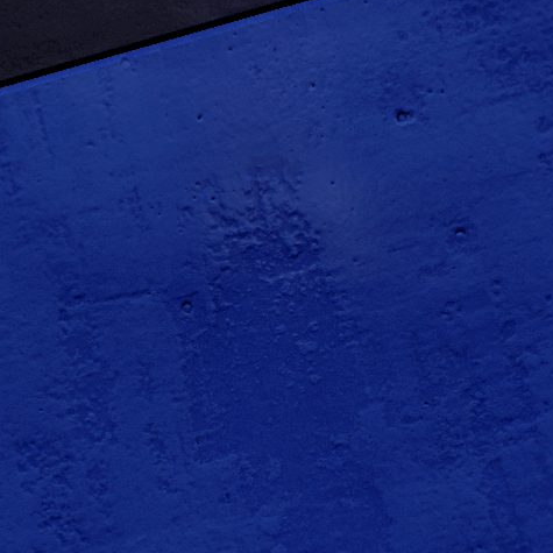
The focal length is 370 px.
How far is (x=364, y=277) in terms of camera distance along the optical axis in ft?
4.45

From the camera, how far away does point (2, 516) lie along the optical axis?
57.4 inches

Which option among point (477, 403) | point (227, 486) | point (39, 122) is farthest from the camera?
point (39, 122)

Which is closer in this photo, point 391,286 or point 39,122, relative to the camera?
point 391,286

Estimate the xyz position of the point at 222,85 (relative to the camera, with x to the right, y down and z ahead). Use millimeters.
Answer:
(-195, -717, 1461)

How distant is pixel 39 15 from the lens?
156 centimetres

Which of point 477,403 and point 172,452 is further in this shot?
point 172,452

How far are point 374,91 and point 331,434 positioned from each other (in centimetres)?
129

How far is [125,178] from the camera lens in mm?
1482

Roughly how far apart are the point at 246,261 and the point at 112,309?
537 millimetres

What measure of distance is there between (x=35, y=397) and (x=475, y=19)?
217 cm

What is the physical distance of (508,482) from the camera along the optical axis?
1.25m

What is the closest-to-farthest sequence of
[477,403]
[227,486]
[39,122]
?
[477,403] < [227,486] < [39,122]

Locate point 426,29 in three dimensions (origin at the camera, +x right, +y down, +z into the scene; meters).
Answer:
(0.56, -0.92, 1.39)

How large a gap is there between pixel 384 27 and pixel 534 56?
56 centimetres

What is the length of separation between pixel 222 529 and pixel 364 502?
0.53m

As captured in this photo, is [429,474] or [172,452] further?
[172,452]

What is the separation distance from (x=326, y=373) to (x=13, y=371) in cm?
118

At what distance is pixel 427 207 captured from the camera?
4.42 feet

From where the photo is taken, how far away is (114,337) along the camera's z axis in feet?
4.76

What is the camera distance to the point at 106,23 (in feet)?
5.01

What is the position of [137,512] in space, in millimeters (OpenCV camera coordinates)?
(-511, 884, 1400)

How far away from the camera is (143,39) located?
4.94 ft
